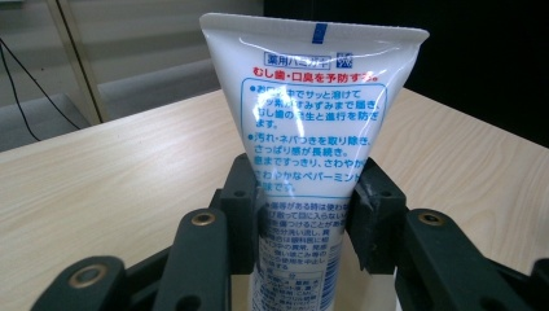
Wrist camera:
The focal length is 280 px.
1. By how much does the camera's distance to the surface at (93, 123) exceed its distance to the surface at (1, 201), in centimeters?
106.8 centimetres
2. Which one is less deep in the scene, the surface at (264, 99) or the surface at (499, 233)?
The surface at (264, 99)
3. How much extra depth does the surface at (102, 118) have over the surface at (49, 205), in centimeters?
107.7 centimetres
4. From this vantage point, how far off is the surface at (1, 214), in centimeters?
22.7 centimetres
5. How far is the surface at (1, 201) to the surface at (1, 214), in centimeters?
1.6 centimetres
